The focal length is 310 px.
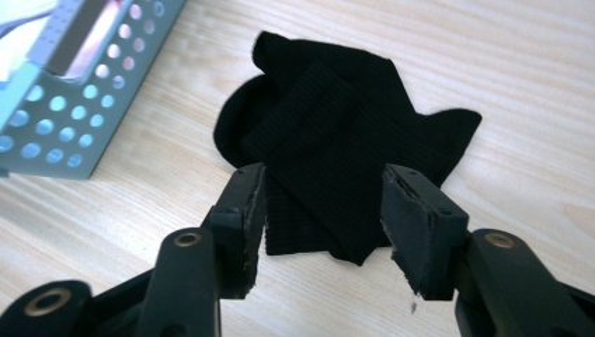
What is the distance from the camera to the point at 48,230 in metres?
0.22

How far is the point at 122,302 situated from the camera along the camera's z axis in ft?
0.20

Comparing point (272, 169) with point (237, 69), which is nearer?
point (272, 169)

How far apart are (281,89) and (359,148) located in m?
0.06

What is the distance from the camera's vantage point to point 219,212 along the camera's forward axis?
0.234 feet

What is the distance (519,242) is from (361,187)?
0.12 meters

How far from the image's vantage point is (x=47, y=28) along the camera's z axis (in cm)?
14.7

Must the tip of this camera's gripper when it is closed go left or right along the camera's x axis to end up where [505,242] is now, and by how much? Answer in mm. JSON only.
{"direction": "right", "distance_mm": 37}

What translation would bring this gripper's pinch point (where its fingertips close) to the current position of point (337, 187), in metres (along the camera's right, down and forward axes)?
(0.016, 0.005, 0.071)

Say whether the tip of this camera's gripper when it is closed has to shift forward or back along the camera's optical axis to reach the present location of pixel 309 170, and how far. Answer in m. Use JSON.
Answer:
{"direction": "forward", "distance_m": 0.074}

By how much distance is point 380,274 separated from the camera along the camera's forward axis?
18.9cm

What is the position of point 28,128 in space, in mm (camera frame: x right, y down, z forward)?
(-144, -21, 163)

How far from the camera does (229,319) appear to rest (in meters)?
0.19

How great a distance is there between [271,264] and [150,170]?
0.11 metres

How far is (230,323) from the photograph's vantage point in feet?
0.63

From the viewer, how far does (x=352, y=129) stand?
18.9 cm

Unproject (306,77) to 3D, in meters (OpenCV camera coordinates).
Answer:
(0.006, -0.055, 0.185)

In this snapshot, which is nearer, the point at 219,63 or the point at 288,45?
the point at 288,45

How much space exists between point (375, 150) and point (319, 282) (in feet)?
0.29

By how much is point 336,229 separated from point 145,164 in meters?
0.14

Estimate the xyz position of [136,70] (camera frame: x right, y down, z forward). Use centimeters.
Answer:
(-11.6, -7.0, 21.9)

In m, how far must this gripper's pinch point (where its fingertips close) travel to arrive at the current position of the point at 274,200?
0.08

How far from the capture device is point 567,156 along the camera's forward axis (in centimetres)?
18.9

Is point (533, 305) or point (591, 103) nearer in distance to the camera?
point (533, 305)

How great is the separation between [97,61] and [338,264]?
0.638 feet
